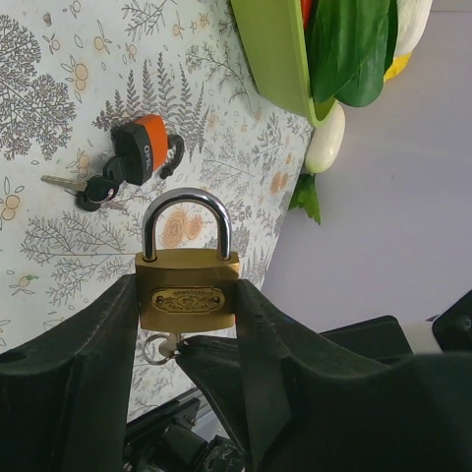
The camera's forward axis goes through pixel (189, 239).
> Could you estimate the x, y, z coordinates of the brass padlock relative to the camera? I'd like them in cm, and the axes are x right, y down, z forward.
[-0.2, 1.6, 13.6]
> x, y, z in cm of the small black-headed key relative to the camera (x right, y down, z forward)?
[-6.3, -3.6, 27.4]
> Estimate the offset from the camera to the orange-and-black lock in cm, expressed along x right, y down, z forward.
[-3.6, -7.4, 28.7]
